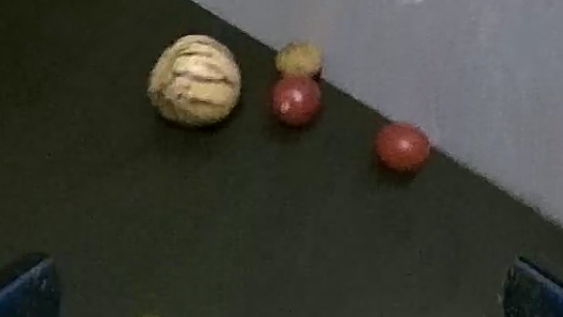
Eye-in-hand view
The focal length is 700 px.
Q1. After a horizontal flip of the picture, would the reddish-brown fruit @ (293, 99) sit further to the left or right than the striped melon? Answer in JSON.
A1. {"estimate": "left"}

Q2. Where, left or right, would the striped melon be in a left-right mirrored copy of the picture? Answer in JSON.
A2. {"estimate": "right"}

